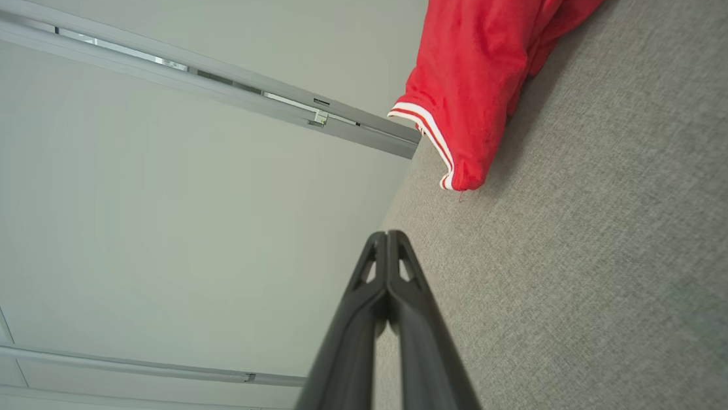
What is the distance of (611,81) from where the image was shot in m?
0.15

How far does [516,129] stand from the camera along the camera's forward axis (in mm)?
206

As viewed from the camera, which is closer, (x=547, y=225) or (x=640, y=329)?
(x=640, y=329)

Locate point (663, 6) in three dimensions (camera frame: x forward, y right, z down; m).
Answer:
(0.135, 0.135, -0.090)

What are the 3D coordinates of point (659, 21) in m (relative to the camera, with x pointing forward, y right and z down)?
(0.135, 0.133, -0.083)

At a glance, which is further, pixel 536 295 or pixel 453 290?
pixel 453 290

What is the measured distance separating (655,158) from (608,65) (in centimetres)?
5.8

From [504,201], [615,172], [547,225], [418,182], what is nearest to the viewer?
[615,172]

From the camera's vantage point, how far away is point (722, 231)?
0.10 meters

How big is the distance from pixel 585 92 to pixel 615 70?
1.6cm

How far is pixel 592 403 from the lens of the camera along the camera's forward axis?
12.9 cm

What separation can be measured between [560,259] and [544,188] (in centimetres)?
4.1

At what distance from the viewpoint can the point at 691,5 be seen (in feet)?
0.41

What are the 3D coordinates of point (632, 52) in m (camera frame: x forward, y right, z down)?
(0.145, 0.127, -0.072)

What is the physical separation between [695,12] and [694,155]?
0.206 ft

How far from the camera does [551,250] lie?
162mm

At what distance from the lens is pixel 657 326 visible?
0.372ft

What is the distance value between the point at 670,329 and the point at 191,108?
2.242 ft

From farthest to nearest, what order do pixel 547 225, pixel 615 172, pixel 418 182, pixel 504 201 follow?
pixel 418 182 > pixel 504 201 > pixel 547 225 > pixel 615 172

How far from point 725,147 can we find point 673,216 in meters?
0.03

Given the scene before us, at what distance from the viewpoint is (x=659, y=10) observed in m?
0.14

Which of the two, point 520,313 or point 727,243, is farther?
point 520,313

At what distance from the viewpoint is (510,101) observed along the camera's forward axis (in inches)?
7.95
